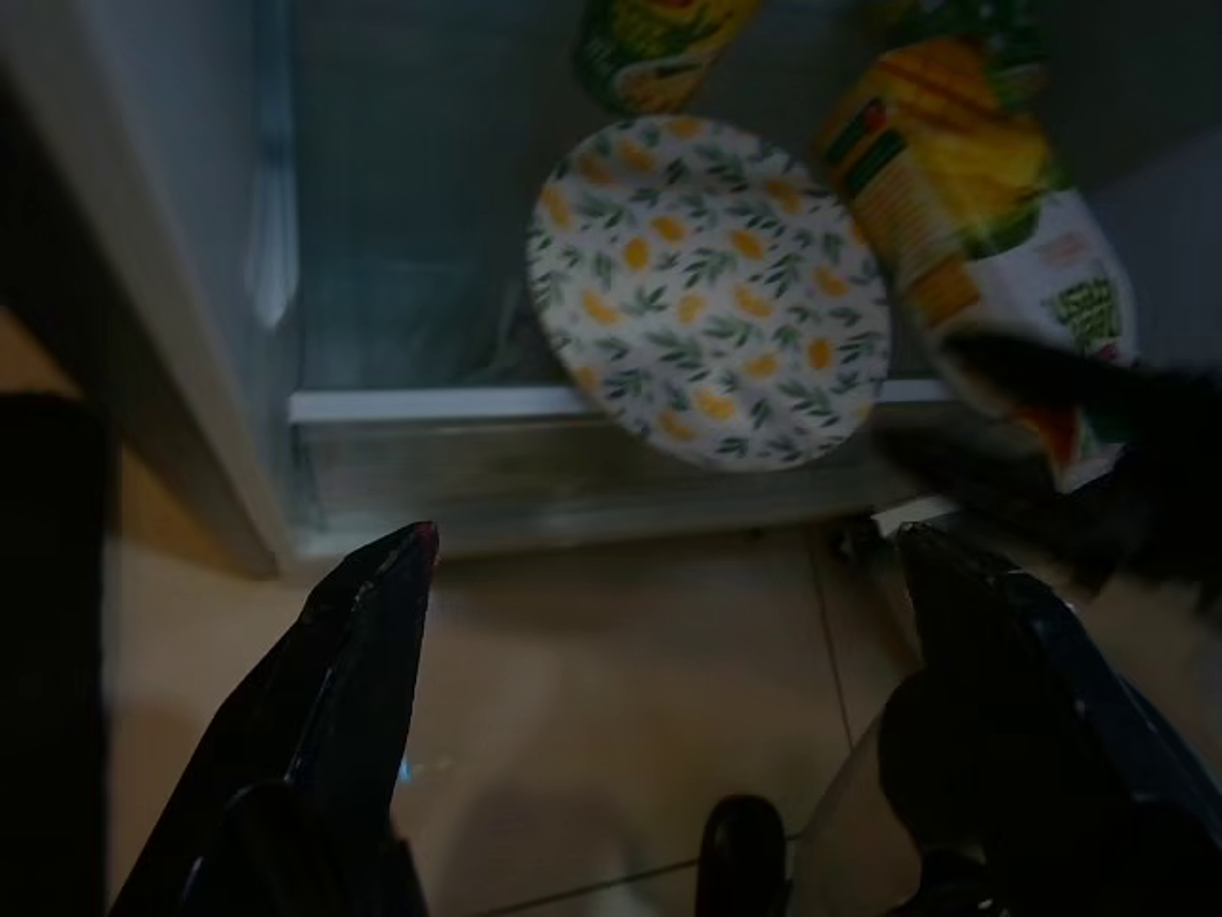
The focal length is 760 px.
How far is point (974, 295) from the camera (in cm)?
28.2
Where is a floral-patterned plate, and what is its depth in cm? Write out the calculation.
Pixel: (707, 287)
Edge pixels: (569, 154), (848, 433)
Size in the image = √((848 − 569)² + (433 − 154)²) = 395 px
Real size ≈ 14.7 cm
Distance = focal length × real size ÷ size in the image = 760 × 14.7 ÷ 395 = 28.3 cm
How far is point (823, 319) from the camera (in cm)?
29.9
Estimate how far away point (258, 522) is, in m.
0.278
